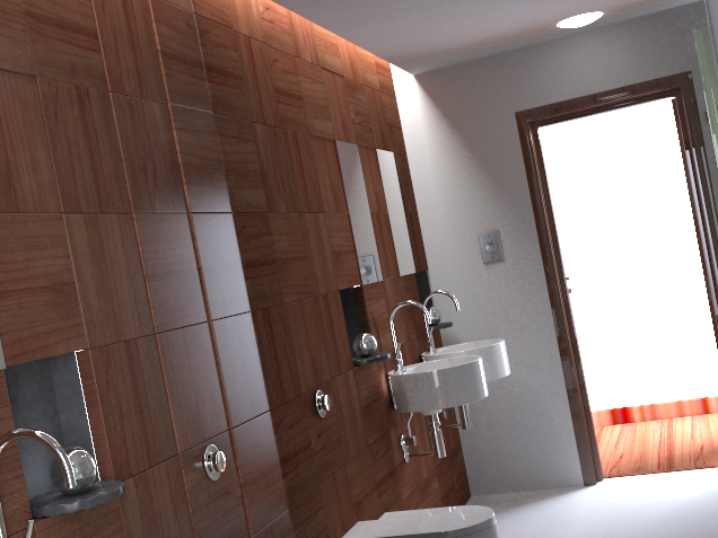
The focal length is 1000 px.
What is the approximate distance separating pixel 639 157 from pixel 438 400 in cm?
89

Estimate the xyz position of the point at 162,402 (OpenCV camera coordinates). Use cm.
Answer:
(-50, 34, 252)

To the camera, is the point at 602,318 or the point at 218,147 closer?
the point at 602,318

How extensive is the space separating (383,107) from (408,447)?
3.33 ft

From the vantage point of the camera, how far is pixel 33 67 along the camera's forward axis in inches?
88.5

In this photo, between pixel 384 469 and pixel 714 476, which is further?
pixel 384 469

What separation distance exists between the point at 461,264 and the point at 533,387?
0.41m

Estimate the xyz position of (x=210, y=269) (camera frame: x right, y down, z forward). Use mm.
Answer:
(-435, 0, 2909)

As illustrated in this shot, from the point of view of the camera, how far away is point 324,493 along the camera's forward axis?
10.2 feet

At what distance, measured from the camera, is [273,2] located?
10.0 ft

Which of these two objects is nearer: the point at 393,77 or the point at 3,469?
the point at 3,469

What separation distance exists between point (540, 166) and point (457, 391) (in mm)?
689

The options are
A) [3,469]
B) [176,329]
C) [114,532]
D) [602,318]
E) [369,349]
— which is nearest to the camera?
[3,469]

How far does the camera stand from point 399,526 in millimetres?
3032

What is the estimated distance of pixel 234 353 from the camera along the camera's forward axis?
2956 millimetres

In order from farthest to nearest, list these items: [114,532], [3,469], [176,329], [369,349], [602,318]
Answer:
[369,349] → [602,318] → [176,329] → [114,532] → [3,469]

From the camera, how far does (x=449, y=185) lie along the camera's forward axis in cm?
293

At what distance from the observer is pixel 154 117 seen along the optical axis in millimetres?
2759

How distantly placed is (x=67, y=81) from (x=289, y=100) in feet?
2.77

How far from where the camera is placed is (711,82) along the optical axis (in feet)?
8.92

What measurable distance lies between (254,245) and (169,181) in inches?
17.0

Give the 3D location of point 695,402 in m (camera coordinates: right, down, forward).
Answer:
(0.91, 0.36, 2.77)

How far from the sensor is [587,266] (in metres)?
2.83
